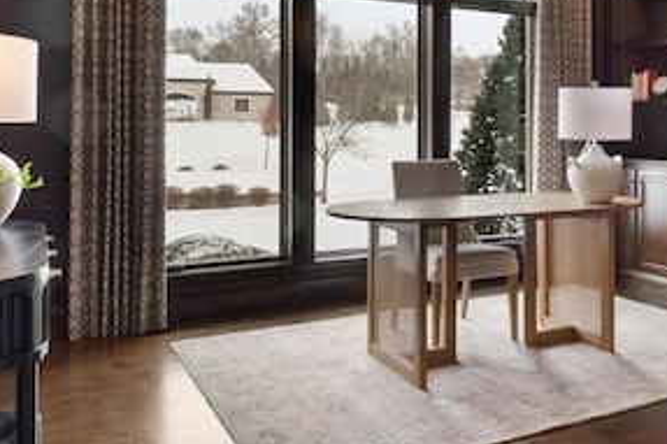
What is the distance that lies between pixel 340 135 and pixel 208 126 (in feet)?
2.80

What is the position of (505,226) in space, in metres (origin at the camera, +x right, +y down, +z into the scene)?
(1.32, 0.03, 5.45)

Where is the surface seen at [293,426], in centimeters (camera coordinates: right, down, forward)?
(-13, 75, 287)

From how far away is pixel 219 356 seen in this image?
3757 mm

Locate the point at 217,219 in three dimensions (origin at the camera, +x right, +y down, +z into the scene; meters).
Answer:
(-0.68, -0.03, 4.62)

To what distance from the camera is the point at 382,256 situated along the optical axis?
3.59m

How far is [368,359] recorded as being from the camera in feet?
11.9

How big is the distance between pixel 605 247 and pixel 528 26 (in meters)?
2.37

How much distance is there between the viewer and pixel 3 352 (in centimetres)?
170

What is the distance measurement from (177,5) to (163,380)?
2.18 m

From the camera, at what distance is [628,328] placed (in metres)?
3.93

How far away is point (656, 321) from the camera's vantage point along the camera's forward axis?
404 centimetres

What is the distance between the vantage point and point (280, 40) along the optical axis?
4601 mm

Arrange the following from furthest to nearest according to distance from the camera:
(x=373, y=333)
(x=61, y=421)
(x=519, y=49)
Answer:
(x=519, y=49)
(x=373, y=333)
(x=61, y=421)

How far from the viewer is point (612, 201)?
140 inches

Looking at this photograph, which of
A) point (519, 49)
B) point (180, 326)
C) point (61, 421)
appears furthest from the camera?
point (519, 49)

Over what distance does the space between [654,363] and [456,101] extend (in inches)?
96.0

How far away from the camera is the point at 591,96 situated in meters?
3.80

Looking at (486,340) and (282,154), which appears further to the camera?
(282,154)

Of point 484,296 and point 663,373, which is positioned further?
point 484,296

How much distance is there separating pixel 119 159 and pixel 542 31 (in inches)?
119

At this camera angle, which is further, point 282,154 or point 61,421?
point 282,154

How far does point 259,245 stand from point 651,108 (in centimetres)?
322
